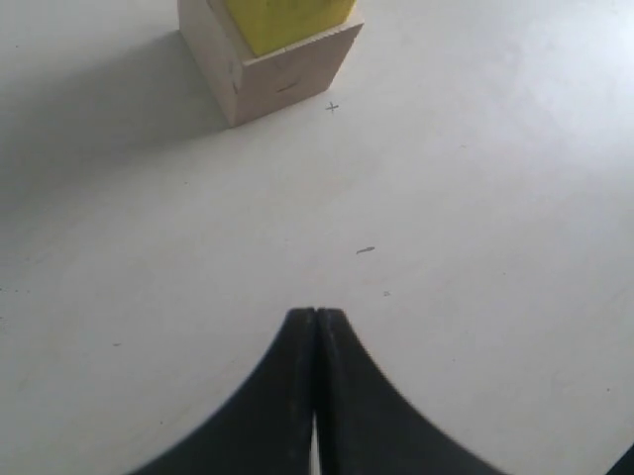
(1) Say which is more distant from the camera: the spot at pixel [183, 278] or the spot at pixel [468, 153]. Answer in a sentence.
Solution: The spot at pixel [468, 153] is further away.
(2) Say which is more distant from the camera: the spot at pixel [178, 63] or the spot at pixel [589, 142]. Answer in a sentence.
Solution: The spot at pixel [589, 142] is further away.
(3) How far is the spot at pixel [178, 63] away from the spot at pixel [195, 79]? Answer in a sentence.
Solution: I'd say 0.016 metres.
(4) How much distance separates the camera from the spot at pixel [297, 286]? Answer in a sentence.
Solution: I'd say 0.317 metres.
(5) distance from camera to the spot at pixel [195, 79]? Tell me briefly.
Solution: 0.336 metres.
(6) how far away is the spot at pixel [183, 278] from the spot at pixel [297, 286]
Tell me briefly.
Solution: Approximately 0.072 metres.
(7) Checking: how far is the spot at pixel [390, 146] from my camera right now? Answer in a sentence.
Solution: It's roughly 0.359 metres from the lens.
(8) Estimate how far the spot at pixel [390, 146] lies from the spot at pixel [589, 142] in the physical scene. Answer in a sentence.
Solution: It comes to 0.174 metres.
